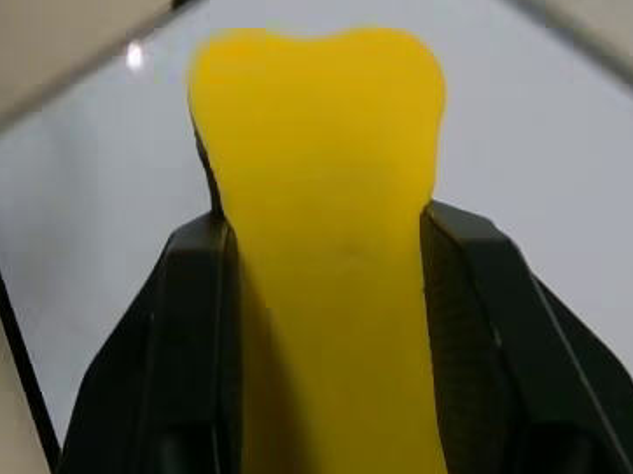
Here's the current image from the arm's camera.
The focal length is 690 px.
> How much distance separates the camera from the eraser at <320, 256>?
9.5 cm.
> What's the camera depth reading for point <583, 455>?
6.6 cm.
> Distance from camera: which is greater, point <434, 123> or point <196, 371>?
Point <434, 123>.
